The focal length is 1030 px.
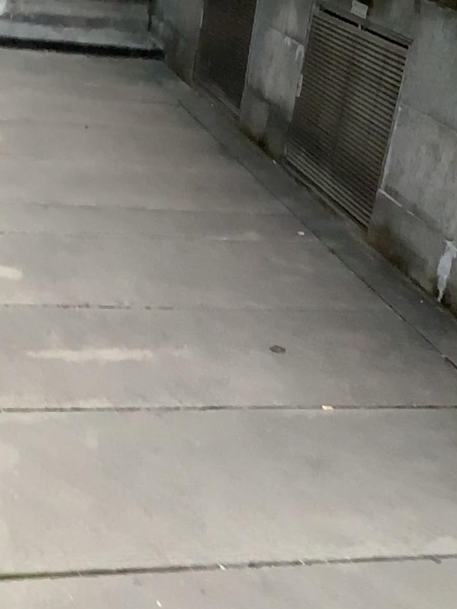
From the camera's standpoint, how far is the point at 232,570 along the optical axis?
2378 millimetres

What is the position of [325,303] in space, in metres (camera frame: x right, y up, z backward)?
(0.37, 0.01, -4.02)

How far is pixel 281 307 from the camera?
3902mm

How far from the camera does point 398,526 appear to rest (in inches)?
104

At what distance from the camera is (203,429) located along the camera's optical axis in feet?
9.65

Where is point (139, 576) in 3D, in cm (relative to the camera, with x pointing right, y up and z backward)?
(-20, -61, -231)

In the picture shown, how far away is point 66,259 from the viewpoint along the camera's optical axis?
159 inches

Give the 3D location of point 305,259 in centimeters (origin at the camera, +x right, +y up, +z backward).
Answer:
(33, 20, -449)

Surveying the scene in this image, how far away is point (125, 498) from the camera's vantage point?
2.58 m

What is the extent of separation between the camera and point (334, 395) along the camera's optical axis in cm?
327

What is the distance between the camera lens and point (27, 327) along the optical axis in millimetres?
3404

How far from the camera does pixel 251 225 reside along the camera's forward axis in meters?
4.84
